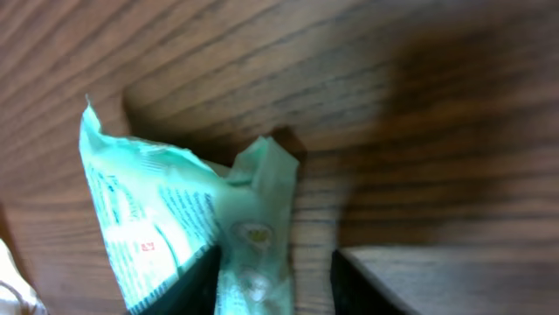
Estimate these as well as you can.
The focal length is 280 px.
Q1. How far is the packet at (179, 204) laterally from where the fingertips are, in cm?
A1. About 3.2 cm left, I think.

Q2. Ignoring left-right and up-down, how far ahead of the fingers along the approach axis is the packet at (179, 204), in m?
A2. The packet at (179, 204) is 0.005 m ahead.

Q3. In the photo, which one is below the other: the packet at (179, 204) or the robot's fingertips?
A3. In the photo, the robot's fingertips are below the packet at (179, 204).

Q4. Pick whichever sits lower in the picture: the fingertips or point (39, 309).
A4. Point (39, 309) is lower in the picture.

